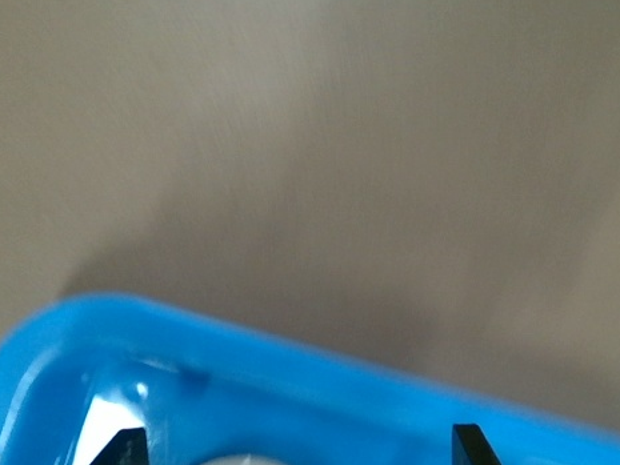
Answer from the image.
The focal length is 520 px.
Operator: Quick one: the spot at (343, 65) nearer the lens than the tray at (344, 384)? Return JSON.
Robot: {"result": false}
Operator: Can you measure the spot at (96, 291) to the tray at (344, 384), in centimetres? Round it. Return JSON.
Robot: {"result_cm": 9}
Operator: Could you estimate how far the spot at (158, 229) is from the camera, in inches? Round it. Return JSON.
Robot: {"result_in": 7}
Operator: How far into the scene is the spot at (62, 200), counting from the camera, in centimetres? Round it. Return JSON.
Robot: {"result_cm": 18}
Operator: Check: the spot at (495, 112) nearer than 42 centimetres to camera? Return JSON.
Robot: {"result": true}
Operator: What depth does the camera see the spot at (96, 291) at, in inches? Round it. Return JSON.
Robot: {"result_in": 7}
